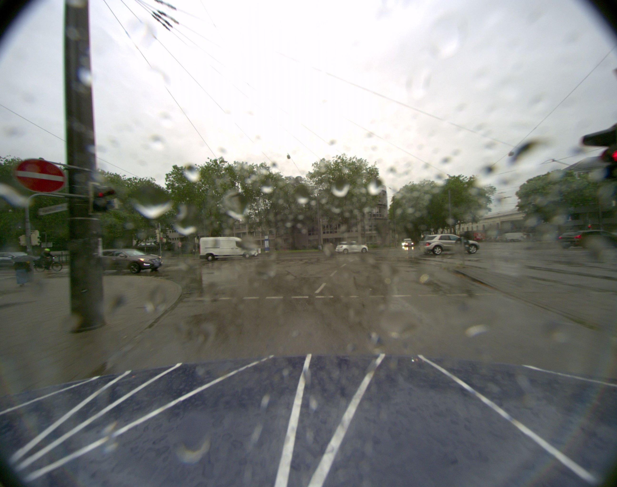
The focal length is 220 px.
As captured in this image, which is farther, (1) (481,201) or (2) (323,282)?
(1) (481,201)

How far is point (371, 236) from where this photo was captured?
5987cm

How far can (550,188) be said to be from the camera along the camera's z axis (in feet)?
134

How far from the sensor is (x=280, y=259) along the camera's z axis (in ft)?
69.5

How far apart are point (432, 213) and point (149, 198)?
86.3 m

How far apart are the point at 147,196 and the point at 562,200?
9790 centimetres

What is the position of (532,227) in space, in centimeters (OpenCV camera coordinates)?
(6083, -504, 5911)

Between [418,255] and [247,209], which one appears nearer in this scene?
[418,255]

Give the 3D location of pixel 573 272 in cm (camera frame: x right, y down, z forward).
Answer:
(1014, 103, 834)

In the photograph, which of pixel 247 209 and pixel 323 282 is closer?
pixel 323 282

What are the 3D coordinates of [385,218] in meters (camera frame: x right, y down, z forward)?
(21.48, -7.85, 61.22)

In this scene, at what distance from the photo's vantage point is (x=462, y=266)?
9.90 meters

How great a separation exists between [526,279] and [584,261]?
25.4 ft

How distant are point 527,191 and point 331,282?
54.3 metres

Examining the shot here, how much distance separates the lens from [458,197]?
57289mm

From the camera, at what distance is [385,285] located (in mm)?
7887

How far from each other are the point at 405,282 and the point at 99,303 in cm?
882

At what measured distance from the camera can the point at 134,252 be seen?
15.9 metres

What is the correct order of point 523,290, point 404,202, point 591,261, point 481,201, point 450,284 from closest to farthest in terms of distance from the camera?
point 523,290, point 450,284, point 591,261, point 481,201, point 404,202

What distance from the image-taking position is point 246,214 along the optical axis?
45412 mm

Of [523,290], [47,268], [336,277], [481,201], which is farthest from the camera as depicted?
[481,201]

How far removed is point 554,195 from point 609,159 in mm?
57786

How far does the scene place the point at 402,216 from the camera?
2905 inches
